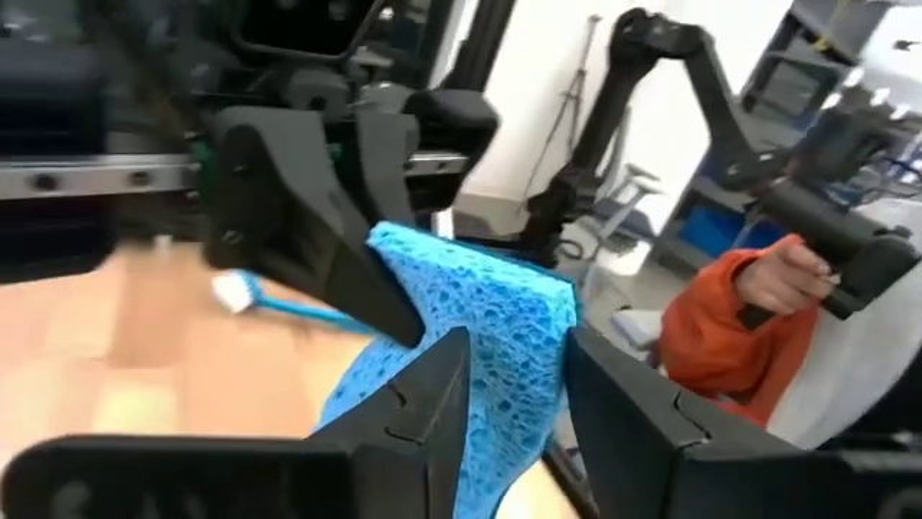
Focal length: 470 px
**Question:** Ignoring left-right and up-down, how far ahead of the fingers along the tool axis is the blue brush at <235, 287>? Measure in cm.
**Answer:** 32.7 cm

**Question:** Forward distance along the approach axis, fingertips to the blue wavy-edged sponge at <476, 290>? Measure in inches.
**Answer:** 0.4 in

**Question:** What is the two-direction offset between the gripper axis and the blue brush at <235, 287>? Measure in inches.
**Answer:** left: 9.4 in; down: 4.8 in

